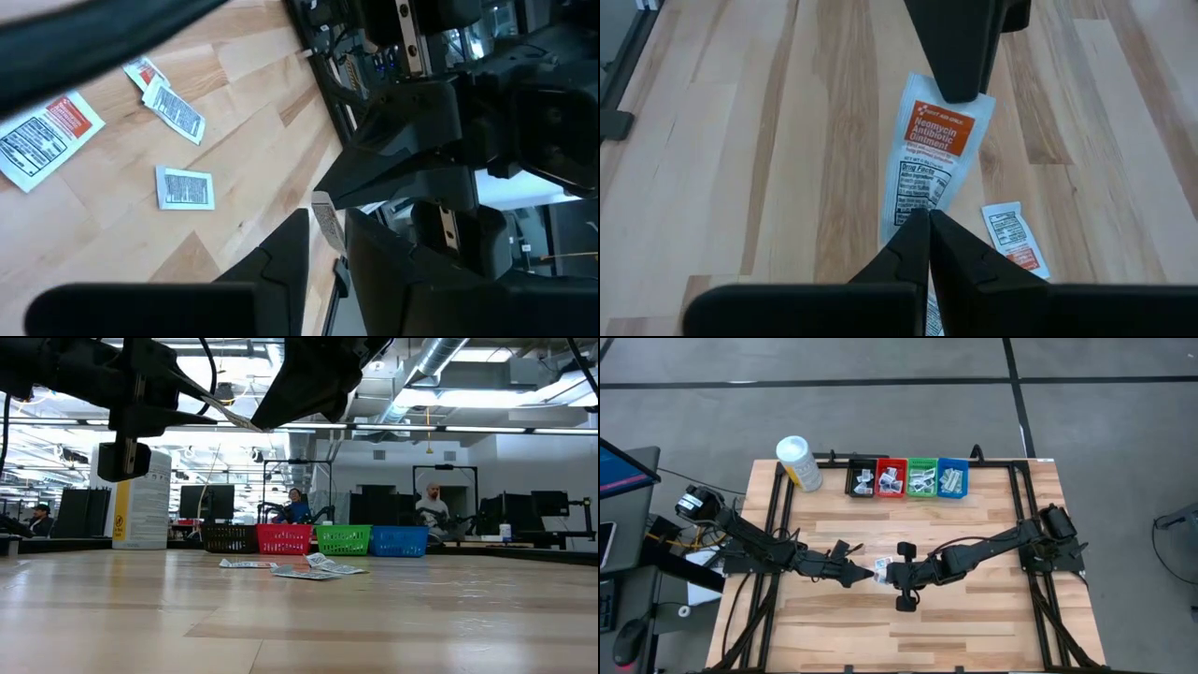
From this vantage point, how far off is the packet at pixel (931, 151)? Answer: 10.8 centimetres
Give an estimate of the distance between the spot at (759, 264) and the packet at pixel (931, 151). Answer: 17.9 centimetres
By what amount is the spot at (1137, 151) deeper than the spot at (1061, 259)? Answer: 4.3 centimetres
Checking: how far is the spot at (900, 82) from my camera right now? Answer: 29.8 centimetres
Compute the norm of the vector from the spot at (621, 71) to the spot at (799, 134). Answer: 18.9 centimetres
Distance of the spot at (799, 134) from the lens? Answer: 27.0 centimetres
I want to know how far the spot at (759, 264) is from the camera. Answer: 22.3 centimetres
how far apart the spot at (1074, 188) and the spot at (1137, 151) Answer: 7.8 centimetres
